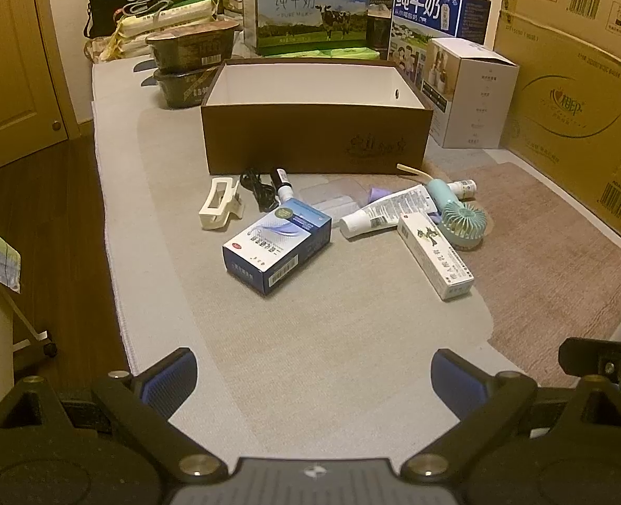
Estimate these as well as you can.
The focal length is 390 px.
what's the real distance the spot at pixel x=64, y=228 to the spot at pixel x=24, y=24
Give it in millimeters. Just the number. 1061
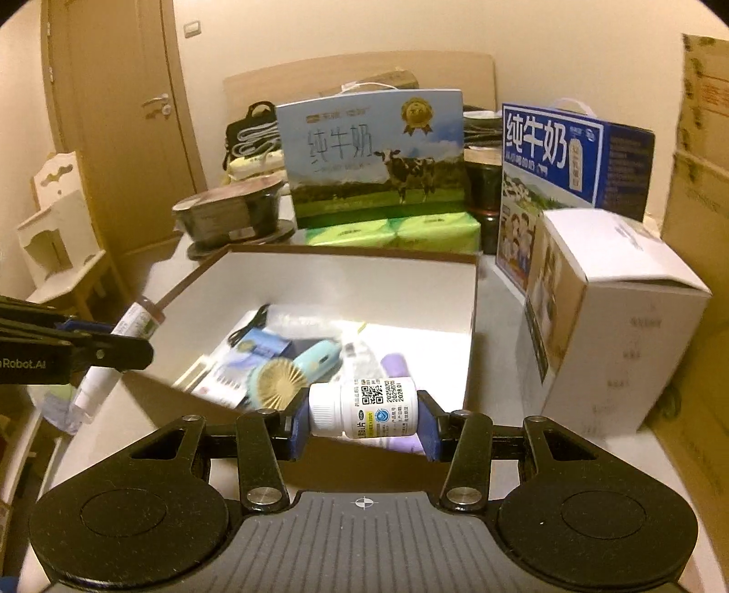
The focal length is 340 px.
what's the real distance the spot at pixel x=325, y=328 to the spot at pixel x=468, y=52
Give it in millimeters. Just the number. 1661
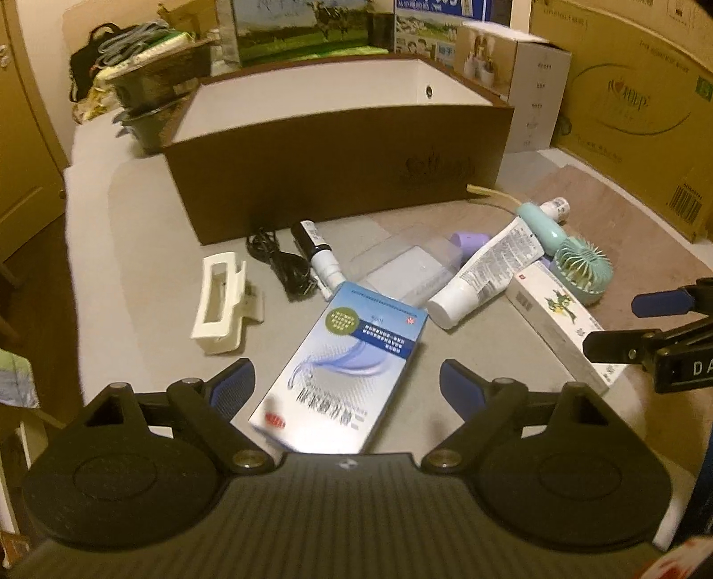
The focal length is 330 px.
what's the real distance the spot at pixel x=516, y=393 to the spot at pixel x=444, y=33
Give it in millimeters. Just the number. 645
